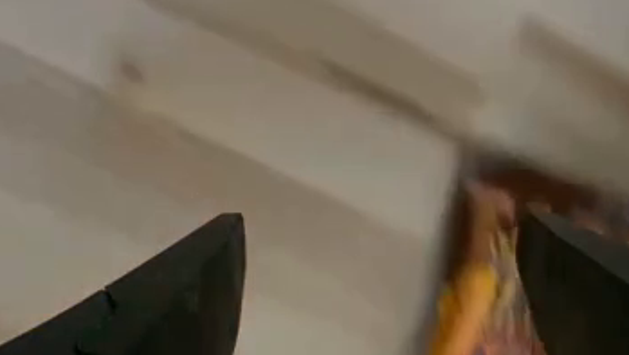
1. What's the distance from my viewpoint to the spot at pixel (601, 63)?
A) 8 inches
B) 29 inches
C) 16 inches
A) 8 inches
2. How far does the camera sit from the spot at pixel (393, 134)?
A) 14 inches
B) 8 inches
B) 8 inches
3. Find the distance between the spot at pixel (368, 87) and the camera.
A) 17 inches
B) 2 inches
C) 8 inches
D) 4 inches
C) 8 inches
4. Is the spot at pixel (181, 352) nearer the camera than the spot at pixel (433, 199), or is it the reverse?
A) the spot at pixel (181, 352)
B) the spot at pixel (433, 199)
A) the spot at pixel (181, 352)
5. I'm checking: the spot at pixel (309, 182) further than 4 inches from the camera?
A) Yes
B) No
A) Yes
